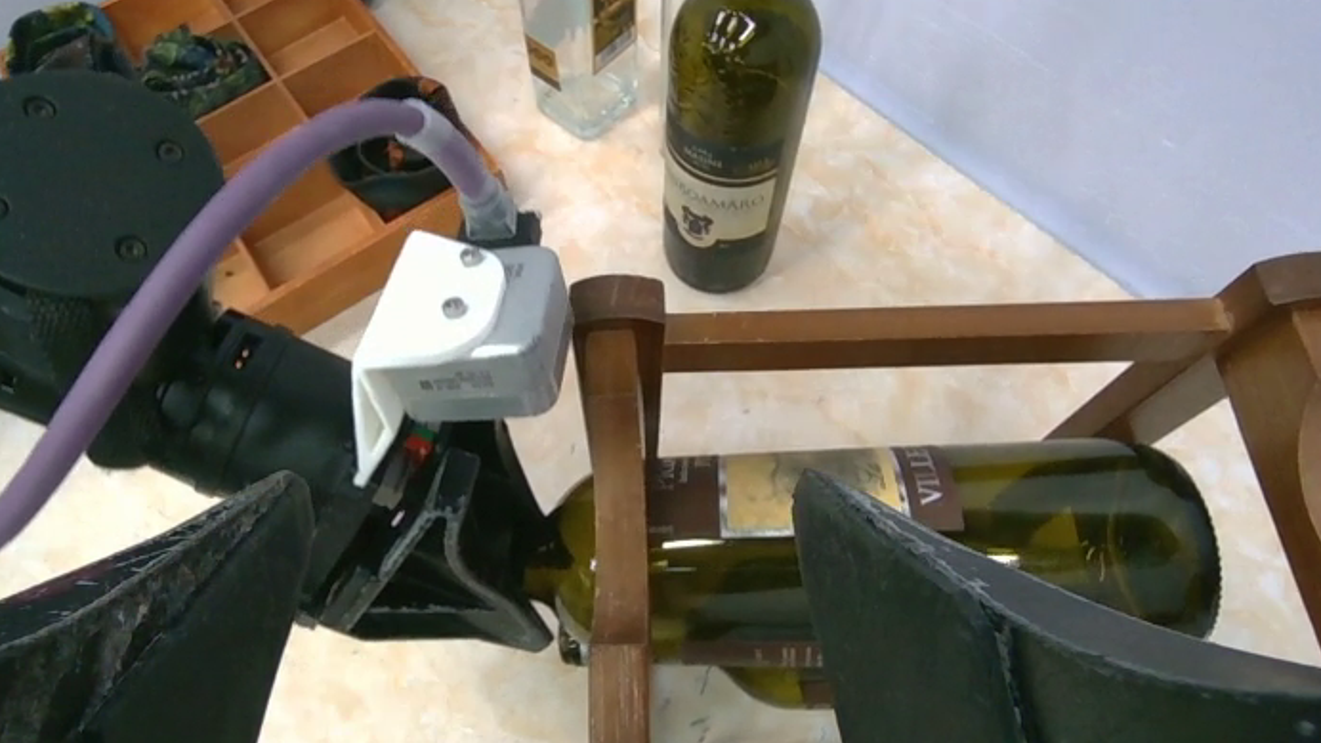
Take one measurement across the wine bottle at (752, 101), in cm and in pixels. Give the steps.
True size ≈ 7.1 cm
Edge pixels: (667, 98), (808, 103)
Size in pixels = √((808 - 667)² + (103 - 98)²) = 141 px
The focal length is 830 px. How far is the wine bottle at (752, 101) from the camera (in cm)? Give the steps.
Distance from the camera = focal length · true size / size in pixels = 830 · 7.1 / 141 = 41.8 cm
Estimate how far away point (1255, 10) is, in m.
0.405
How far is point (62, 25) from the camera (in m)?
0.615
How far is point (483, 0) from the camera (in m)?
0.696
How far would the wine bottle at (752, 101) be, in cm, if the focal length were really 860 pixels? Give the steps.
Distance from the camera = focal length · true size / size in pixels = 860 · 7.1 / 141 = 43.3 cm
